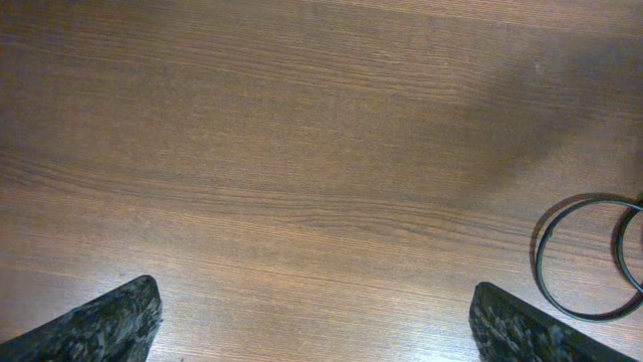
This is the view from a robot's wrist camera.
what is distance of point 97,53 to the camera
Approx. 407 millimeters

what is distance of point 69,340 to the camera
Approx. 61 millimeters

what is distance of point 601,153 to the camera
Approx. 388 millimeters

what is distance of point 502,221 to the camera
Approx. 388 millimeters

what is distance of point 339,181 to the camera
Approx. 394 millimeters

